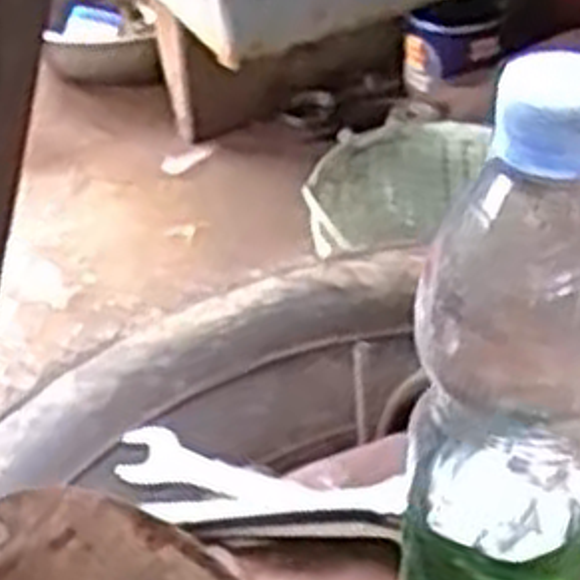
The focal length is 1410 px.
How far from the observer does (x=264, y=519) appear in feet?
1.80

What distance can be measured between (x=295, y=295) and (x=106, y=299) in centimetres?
32.9

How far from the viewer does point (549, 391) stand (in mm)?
384

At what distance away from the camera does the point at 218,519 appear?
560mm

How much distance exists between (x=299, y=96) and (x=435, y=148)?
24.0cm

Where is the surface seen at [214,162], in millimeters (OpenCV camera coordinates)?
(-64, -109, 1215)

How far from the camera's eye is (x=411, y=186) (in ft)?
3.47

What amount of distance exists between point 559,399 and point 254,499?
205mm

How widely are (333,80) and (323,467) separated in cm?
73.2

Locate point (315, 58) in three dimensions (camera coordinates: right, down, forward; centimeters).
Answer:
(2.3, -20.6, 125.4)

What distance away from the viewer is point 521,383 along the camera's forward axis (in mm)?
386

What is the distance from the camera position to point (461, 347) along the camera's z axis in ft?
1.26

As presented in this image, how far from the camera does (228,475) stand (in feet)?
1.87

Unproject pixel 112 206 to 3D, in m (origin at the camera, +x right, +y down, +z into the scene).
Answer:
(-0.144, -0.069, 1.173)

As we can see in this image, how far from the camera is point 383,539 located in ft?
1.76

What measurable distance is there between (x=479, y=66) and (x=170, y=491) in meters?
0.68

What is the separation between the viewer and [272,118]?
1.27 meters

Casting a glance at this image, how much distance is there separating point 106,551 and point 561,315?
0.19m
